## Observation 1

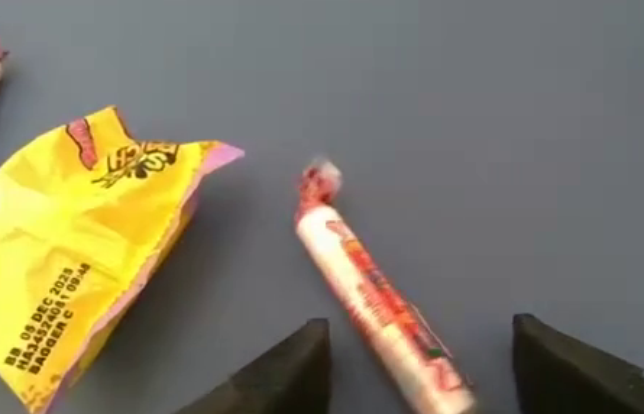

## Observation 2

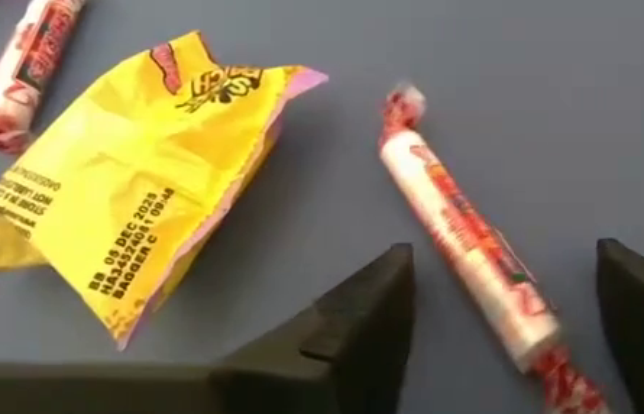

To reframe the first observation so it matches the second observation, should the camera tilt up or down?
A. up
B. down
B

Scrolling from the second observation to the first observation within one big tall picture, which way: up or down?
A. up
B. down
A

